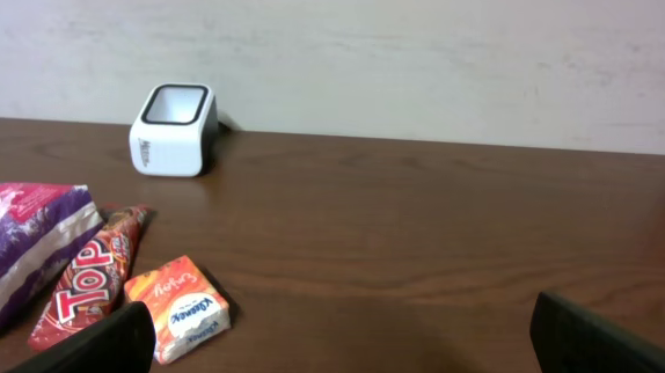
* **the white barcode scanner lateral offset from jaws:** 19.9 cm to the left.
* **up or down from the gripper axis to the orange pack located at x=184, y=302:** Down.
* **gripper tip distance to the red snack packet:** 28.4 cm.
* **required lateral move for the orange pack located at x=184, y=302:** Left.
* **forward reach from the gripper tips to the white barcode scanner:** 37.8 cm.
